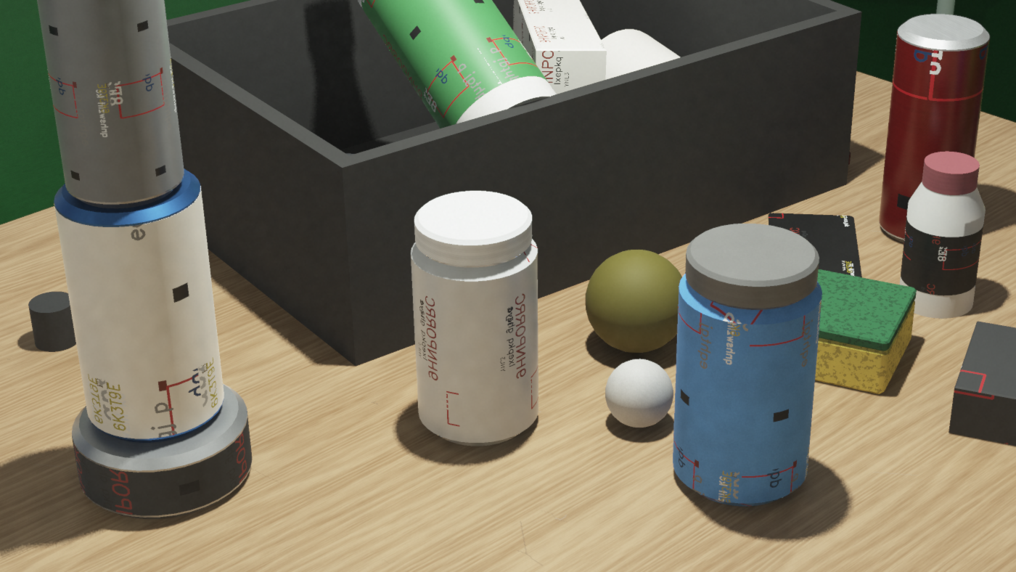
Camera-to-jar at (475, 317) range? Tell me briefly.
Looks like 83.1 centimetres.
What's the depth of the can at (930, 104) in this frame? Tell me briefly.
Roughly 101.0 centimetres from the viewpoint.
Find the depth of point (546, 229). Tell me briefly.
About 99.0 centimetres from the camera.
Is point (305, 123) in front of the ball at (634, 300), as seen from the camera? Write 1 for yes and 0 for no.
0
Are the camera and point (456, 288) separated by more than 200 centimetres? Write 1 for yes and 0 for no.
0
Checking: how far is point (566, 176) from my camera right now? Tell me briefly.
Approximately 98.3 centimetres.
